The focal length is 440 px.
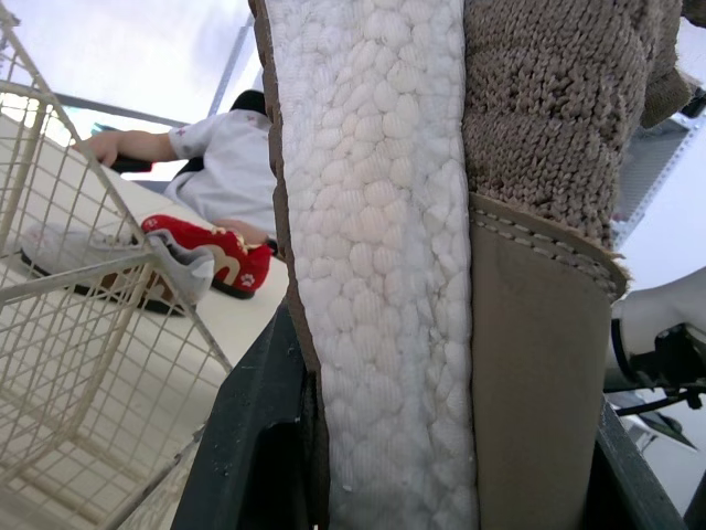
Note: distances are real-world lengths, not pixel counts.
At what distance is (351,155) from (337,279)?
1.8 cm

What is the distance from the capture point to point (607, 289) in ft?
0.192

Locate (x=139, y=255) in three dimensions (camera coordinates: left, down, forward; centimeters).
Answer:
(10.5, -0.3, 21.2)

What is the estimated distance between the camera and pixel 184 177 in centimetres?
111.6

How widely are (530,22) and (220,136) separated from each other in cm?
113.7

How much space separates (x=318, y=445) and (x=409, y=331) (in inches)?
0.82

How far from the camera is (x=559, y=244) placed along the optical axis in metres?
0.057

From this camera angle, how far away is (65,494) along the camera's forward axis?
0.767ft

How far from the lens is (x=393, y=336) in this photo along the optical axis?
0.193 ft

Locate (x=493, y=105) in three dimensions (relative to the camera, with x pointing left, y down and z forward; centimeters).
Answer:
(-2.0, -2.2, 6.2)

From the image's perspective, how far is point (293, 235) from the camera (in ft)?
0.215

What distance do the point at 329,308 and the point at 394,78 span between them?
0.034m

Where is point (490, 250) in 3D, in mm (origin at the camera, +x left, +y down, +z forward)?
(-18, -2, 59)

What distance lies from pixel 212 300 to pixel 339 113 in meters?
0.475

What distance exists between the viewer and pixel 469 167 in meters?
0.062

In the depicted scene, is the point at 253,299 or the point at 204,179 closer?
the point at 253,299

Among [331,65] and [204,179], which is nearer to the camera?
[331,65]

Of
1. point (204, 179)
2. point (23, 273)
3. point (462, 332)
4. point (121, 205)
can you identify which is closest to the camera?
point (462, 332)

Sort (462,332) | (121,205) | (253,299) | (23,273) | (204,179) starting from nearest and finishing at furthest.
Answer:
(462,332)
(121,205)
(23,273)
(253,299)
(204,179)

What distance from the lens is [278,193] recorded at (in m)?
0.069

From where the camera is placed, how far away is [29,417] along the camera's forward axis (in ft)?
0.852

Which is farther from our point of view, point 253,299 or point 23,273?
point 253,299
